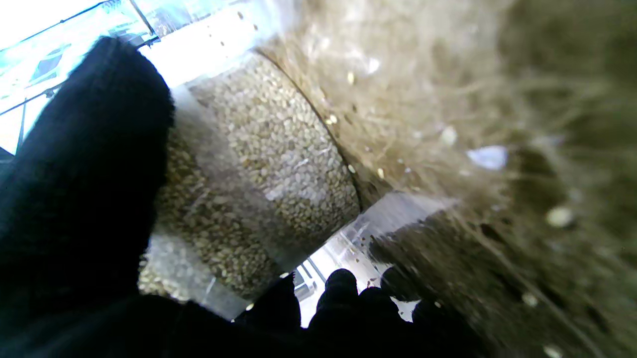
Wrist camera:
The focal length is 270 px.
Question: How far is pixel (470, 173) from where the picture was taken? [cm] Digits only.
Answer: 4.5

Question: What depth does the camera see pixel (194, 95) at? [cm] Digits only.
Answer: 7.7

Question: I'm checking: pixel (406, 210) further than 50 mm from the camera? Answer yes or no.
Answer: Yes

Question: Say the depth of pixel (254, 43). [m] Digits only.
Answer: 0.087

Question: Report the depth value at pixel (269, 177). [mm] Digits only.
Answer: 78

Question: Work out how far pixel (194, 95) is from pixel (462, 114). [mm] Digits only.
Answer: 70

